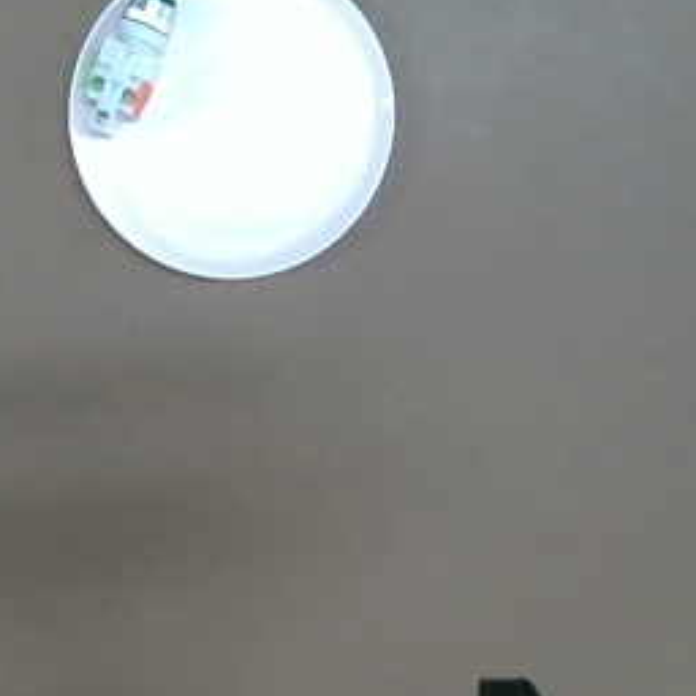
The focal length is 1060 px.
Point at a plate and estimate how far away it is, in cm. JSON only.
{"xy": [251, 159], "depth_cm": 61.2}
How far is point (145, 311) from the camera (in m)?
0.627
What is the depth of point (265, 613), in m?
0.648
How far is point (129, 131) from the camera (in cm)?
60.9
